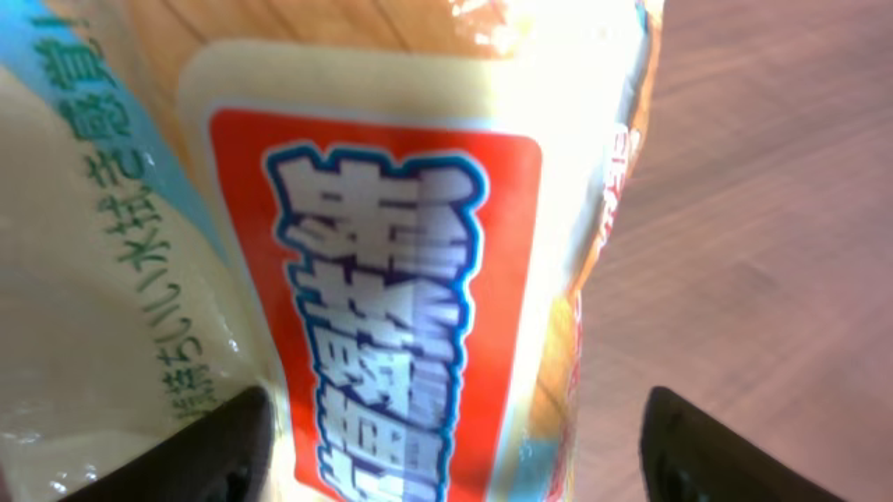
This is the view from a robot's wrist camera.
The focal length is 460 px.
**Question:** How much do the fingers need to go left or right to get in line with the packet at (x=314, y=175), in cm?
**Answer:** Just about 1.9 centimetres left.

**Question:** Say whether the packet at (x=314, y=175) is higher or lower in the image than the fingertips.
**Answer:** In the image, the packet at (x=314, y=175) appears higher than the fingertips.

